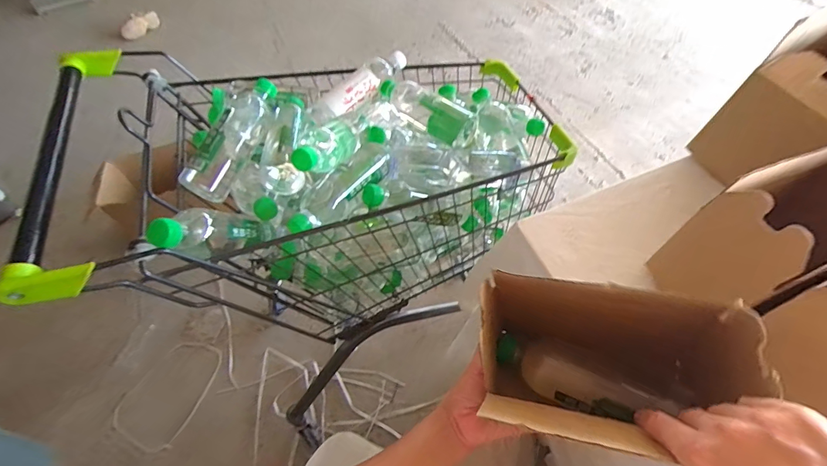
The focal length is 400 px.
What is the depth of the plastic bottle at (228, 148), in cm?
58.5
